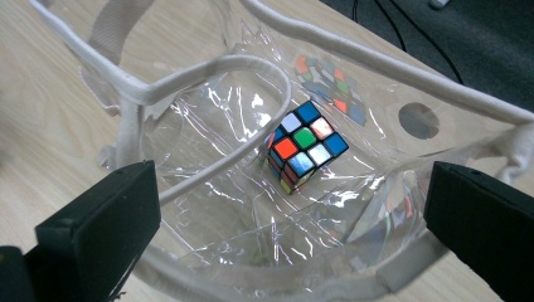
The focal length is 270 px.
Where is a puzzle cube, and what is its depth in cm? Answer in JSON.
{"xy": [306, 144], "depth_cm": 23.3}
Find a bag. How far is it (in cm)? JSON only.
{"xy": [203, 72], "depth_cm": 14.6}
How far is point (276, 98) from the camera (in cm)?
31.2
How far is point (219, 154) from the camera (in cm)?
28.3
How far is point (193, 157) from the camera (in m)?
0.280
